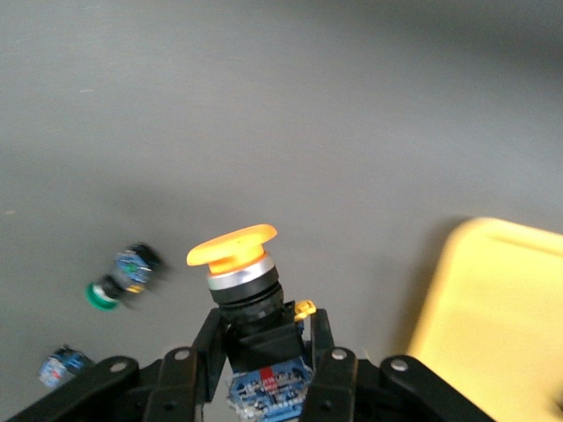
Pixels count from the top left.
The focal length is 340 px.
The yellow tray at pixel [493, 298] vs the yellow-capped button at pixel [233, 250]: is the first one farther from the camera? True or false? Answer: true
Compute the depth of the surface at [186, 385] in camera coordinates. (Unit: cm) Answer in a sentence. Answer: The z-distance from the camera to the surface at [186, 385] is 9.5 cm.
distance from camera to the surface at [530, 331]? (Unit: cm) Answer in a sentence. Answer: Measured from the camera, the surface at [530, 331] is 36.2 cm away.
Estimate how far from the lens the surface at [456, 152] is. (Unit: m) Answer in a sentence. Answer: Relative to the camera, the surface at [456, 152] sits at a depth of 0.338 m.
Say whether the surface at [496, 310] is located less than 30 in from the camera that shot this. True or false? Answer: true
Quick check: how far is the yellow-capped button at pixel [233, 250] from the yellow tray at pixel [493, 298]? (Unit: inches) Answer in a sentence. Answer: Between the yellow-capped button at pixel [233, 250] and the yellow tray at pixel [493, 298], the distance is 13.4 in.
